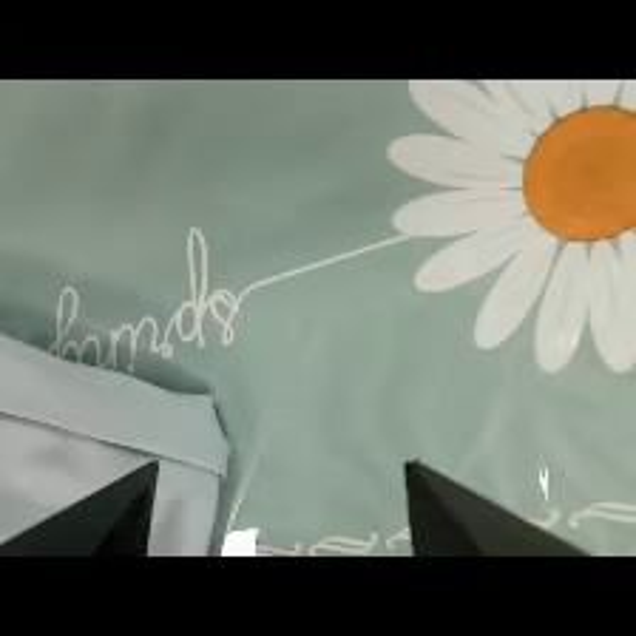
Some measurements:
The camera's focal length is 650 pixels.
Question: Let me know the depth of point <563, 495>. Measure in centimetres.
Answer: 24.9 cm.

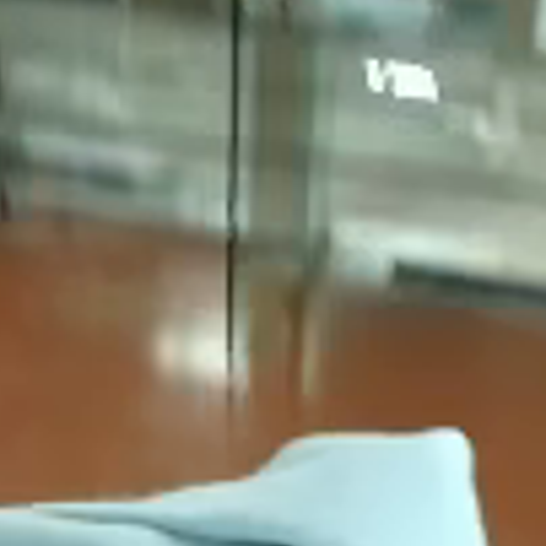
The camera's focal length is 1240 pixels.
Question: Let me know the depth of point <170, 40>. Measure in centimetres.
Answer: 249.2 cm.

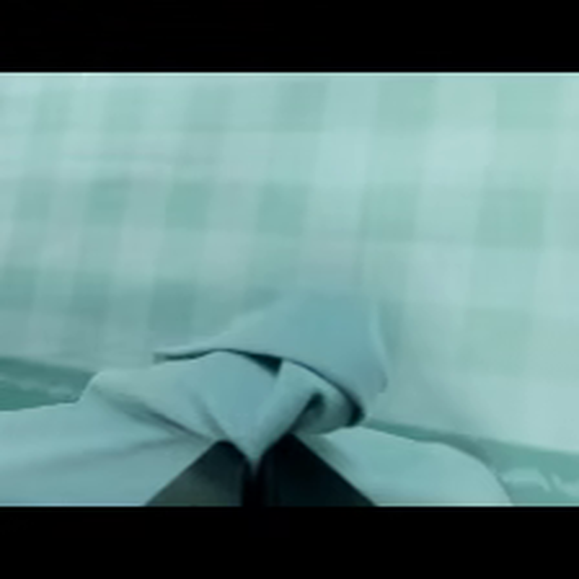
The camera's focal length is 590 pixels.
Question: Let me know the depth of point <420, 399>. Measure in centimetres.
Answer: 38.8 cm.

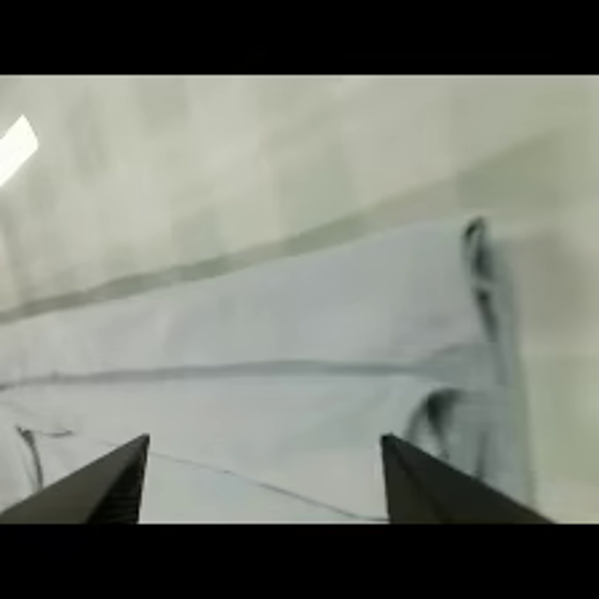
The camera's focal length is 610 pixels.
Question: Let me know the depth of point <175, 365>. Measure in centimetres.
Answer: 34.1 cm.

